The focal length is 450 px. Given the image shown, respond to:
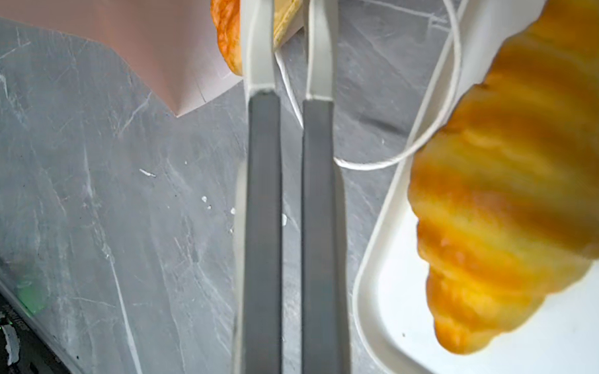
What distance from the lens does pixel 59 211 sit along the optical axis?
0.403 meters

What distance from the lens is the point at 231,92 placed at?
0.301 meters

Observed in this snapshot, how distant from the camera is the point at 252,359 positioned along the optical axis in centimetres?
7.6

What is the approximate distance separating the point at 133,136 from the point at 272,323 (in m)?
0.309

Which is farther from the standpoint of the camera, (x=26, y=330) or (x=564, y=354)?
(x=26, y=330)

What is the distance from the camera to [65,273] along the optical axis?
15.60 inches

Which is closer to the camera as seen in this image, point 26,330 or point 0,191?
point 26,330

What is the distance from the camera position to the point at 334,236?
0.270 feet

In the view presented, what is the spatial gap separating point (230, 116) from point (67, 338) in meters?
0.252

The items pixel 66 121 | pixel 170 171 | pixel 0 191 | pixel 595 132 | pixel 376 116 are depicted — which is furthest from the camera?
pixel 0 191

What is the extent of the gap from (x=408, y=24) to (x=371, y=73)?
0.030 m

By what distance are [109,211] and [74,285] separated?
7.7 centimetres

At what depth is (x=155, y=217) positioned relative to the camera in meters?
0.337

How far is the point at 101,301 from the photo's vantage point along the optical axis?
369mm

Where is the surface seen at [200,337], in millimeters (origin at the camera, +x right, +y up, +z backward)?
(-68, -98, -310)

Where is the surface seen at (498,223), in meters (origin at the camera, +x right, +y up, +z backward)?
(0.073, -0.012, -0.167)

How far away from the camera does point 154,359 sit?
334mm

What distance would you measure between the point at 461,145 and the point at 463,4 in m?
0.074

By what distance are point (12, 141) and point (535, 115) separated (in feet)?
1.564

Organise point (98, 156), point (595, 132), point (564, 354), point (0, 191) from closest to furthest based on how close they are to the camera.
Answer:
point (595, 132) < point (564, 354) < point (98, 156) < point (0, 191)

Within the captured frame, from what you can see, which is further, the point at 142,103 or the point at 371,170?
the point at 142,103

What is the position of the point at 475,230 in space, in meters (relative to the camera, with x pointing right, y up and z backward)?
(0.067, -0.015, -0.173)

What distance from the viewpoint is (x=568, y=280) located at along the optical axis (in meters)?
0.171
